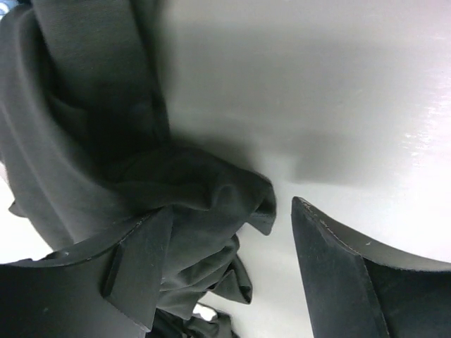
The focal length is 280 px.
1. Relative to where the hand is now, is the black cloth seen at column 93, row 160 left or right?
From what I can see, left.
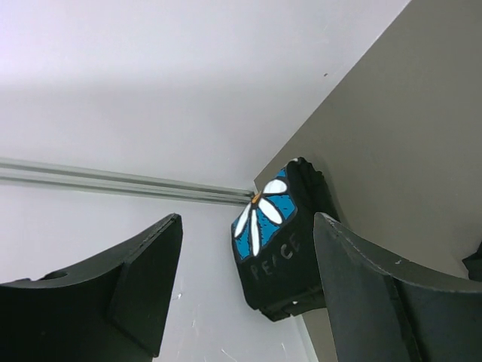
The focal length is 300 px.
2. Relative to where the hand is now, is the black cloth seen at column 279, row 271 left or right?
From what I can see, right.
